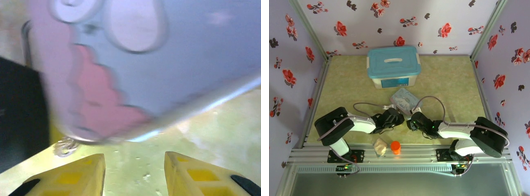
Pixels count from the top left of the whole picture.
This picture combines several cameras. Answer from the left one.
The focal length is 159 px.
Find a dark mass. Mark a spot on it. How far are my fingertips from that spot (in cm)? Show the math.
Where the fingertips would meet: at (134, 160), depth ≈ 9.3 cm
Dark mass: at (16, 110), depth ≈ 7.0 cm
Ahead = object depth - fingertip depth = 7.0 - 9.3 = -2.3 cm
Right of the fingertips ≈ -5.3 cm
Down from the fingertips ≈ -3.1 cm
Straight-line distance = √(ahead² + right² + down²) = √((-2.3)² + (-5.3)² + (-3.1)²) = 6.6 cm
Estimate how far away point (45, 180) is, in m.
0.063
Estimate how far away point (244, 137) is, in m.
0.102
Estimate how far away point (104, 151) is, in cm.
11.8
